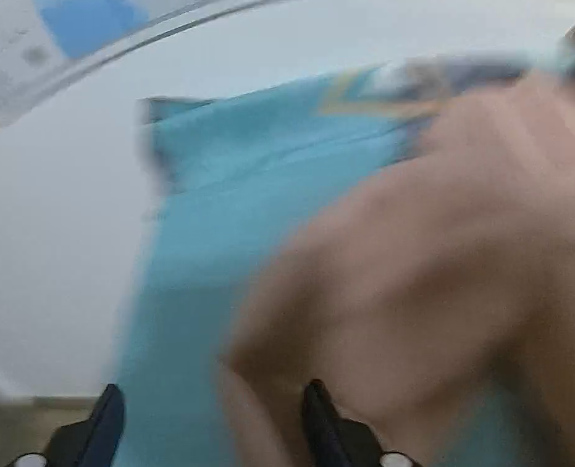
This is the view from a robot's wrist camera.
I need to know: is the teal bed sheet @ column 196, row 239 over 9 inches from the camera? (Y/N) Y
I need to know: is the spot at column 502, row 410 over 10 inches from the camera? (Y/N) N
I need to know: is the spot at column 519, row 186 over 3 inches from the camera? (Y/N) Y
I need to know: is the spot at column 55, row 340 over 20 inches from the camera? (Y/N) Y
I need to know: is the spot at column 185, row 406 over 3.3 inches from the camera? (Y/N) Y
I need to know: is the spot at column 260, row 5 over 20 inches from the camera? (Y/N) N
